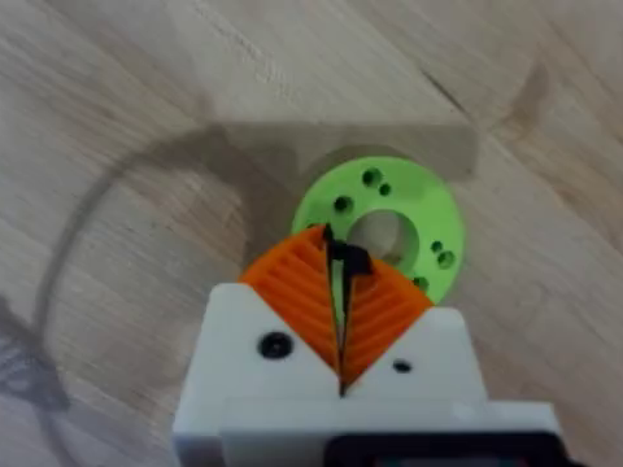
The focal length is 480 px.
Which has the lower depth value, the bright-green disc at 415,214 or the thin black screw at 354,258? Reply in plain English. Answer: Between the bright-green disc at 415,214 and the thin black screw at 354,258, the lens is nearest to the thin black screw.
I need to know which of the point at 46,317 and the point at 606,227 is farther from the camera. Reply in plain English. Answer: In terms of distance to the camera, between the point at 46,317 and the point at 606,227 the larger belongs to the point at 606,227.
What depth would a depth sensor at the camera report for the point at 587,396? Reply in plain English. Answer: The camera depth at the point at 587,396 is 11.2 inches.
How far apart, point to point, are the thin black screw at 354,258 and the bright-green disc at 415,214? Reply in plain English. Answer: The thin black screw at 354,258 and the bright-green disc at 415,214 sit about 2.2 inches from each other.
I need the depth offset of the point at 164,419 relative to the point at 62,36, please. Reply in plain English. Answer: The point at 164,419 is farther from the camera than the point at 62,36 by 1.4 inches.
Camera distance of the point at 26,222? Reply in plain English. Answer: From where the picture was taken, the point at 26,222 is about 8.9 inches away.
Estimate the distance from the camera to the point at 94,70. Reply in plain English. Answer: From the lens, the point at 94,70 is about 8.6 inches away.
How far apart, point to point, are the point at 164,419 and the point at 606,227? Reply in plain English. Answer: The estimated distance from the point at 606,227 to the point at 164,419 is 10.5 inches.
